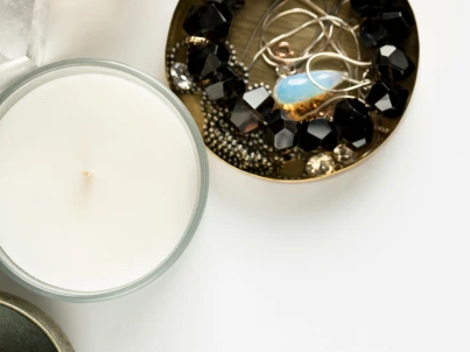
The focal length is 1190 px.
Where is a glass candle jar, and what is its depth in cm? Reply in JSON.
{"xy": [86, 181], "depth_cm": 37.6}
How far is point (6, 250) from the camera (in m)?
0.38
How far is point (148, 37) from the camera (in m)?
0.42
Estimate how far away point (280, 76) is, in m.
0.42
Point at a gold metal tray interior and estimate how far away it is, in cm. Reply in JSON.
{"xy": [251, 19], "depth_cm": 42.0}
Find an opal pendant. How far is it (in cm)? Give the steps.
Pixel: (306, 91)
Opposite edges: (276, 101), (343, 75)
Apparent size = √((343 − 276)² + (101 − 75)²) = 72 px
Physical size ≈ 2.5 cm
Depth = focal length × physical size ÷ apparent size = 1190 × 2.5 ÷ 72 = 41.3 cm
